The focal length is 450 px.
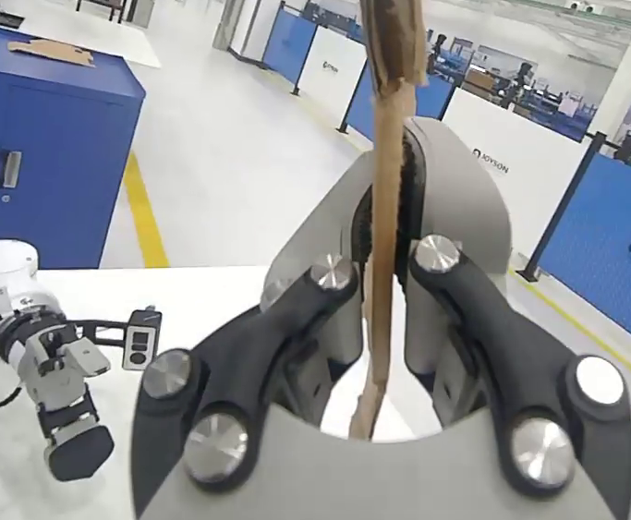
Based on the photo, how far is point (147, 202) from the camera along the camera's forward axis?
2.704 meters

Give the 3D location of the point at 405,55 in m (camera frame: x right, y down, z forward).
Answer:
(0.018, -0.039, 0.079)

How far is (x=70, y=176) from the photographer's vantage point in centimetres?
139.7

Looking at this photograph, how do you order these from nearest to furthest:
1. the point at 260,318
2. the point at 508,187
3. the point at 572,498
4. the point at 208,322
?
the point at 572,498, the point at 260,318, the point at 208,322, the point at 508,187

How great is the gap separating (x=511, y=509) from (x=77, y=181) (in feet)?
5.143

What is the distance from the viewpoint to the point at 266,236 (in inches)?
112.31

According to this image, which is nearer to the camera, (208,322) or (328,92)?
(208,322)

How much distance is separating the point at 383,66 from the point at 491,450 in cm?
6.6

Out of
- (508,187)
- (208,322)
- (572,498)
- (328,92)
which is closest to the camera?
(572,498)

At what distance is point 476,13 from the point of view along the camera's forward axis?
202.63 inches

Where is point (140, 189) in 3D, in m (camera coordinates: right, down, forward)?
(-1.025, -0.418, 2.796)

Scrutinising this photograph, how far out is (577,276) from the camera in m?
3.200

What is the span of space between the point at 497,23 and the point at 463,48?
1.747 ft

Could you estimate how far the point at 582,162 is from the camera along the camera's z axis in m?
3.059

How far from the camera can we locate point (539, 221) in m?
3.402

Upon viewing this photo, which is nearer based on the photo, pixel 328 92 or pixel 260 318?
pixel 260 318

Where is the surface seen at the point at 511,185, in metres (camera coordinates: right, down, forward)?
(1.721, -0.605, 3.589)

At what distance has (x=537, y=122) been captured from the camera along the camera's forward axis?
3398 millimetres

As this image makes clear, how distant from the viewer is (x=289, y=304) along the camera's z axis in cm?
8.7

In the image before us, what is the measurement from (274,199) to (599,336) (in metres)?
2.465

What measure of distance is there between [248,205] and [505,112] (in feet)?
7.769

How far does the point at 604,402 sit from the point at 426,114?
4.625 meters

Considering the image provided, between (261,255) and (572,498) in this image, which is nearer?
(572,498)
